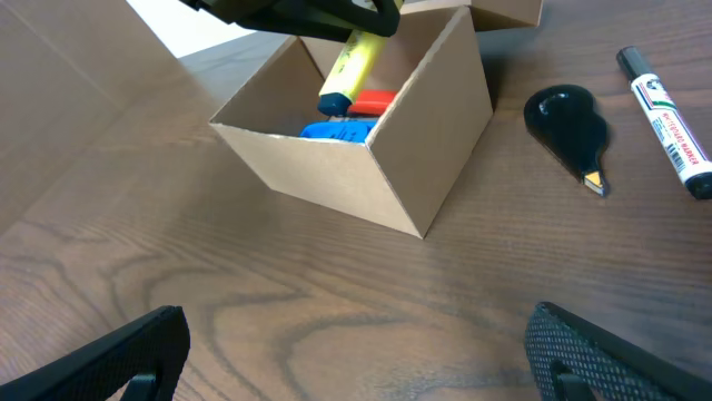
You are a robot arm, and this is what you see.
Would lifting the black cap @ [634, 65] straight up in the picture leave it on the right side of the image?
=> yes
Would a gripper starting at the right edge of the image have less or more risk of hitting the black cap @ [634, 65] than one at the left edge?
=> more
